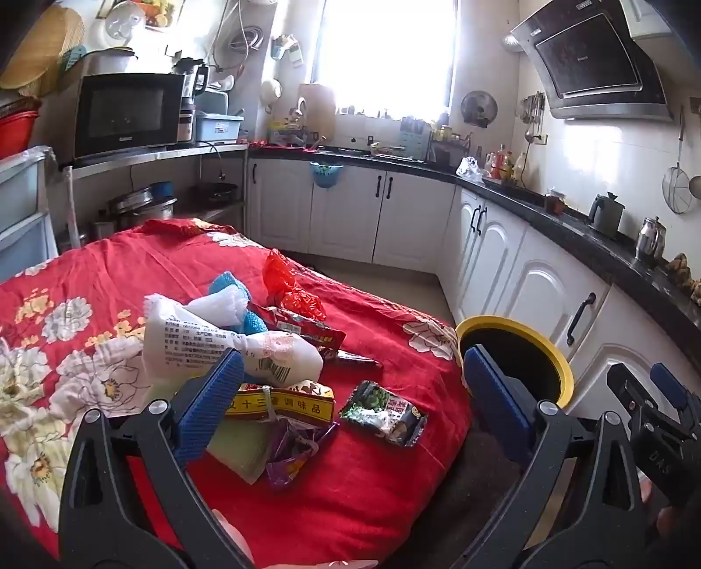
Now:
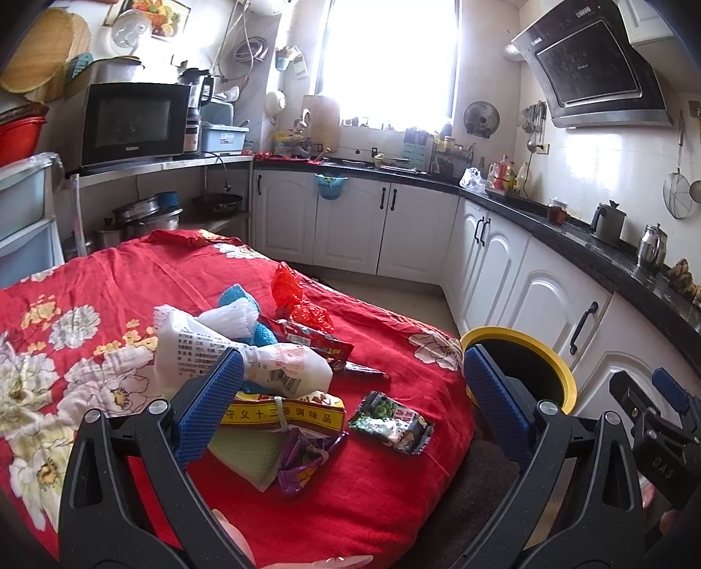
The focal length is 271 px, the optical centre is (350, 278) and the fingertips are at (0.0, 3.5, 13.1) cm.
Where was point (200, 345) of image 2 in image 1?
[186, 334]
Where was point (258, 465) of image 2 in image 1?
[246, 457]
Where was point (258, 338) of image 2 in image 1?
[247, 326]
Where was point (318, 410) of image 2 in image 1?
[307, 400]
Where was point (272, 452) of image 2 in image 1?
[260, 443]
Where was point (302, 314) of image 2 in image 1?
[292, 302]
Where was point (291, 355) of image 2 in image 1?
[279, 343]
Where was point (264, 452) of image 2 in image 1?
[252, 443]
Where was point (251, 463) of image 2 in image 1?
[239, 455]
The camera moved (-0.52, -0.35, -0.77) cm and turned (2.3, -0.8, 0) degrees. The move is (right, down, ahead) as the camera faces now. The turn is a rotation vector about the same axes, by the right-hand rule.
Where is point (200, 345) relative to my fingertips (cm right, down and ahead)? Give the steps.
Same point in image 1: (186, 334)
Lens distortion: too large to triangulate
Estimated depth ≈ 18.9 cm
Right of the camera ≈ -12.1 cm
Down from the camera ≈ 5.4 cm
From the fingertips = (right, down, depth) - fingertips = (-12.1, 5.4, 18.9) - (0.0, 3.5, 13.1) = (-12.1, 1.9, 5.8) cm
Between the fingers? no
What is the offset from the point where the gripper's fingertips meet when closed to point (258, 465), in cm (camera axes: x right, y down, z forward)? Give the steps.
Same point in image 1: (246, 457)
Lens distortion: too large to triangulate
Estimated depth ≈ 16.3 cm
Right of the camera ≈ -7.1 cm
Down from the camera ≈ 14.5 cm
From the fingertips = (right, down, depth) - fingertips = (-7.1, 14.5, 16.3) - (0.0, 3.5, 13.1) = (-7.1, 11.0, 3.2) cm
Between the fingers? no
